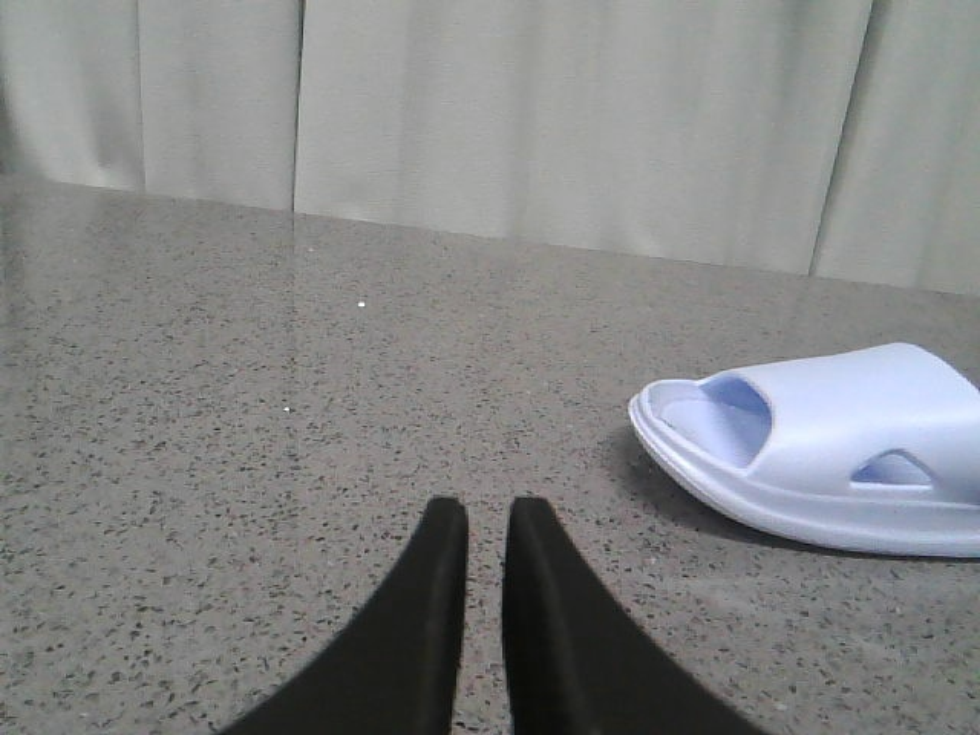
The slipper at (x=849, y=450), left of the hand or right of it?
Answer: Right
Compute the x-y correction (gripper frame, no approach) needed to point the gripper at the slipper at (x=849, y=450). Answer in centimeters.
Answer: 13.1 centimeters to the right, 6.2 centimeters down
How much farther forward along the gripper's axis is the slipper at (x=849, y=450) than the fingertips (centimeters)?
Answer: Approximately 14.2 centimeters
